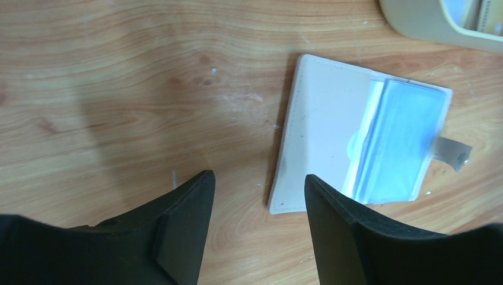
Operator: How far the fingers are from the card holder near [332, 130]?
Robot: 63 mm
